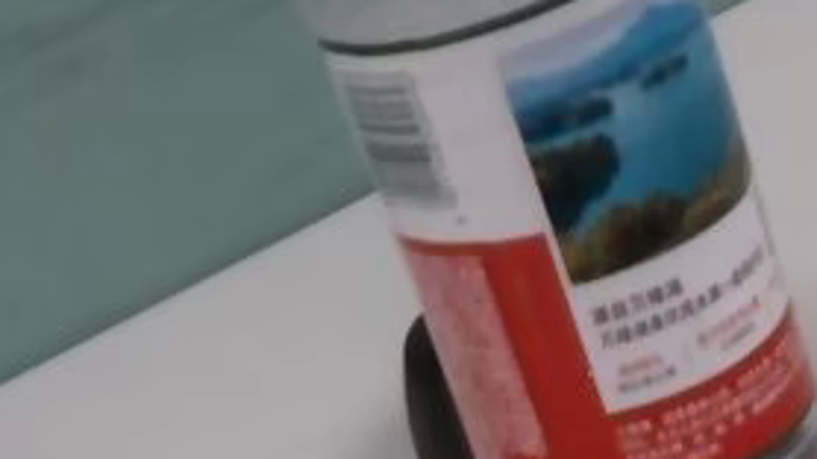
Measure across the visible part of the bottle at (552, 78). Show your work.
Real size ≈ 5.8 cm
Endpoints: (360, 135), (709, 33)
Size in the image = √((709 − 360)² + (135 − 33)²) = 364 px
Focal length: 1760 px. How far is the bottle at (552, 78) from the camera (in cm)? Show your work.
Distance = focal length × real size / size in the image = 1760 × 5.8 / 364 = 28.0 cm
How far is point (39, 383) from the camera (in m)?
0.566
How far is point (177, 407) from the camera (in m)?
0.509
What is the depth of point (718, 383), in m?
0.295
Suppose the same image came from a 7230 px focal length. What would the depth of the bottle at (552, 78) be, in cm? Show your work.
Distance = focal length × real size / size in the image = 7230 × 5.8 / 364 = 115.2 cm
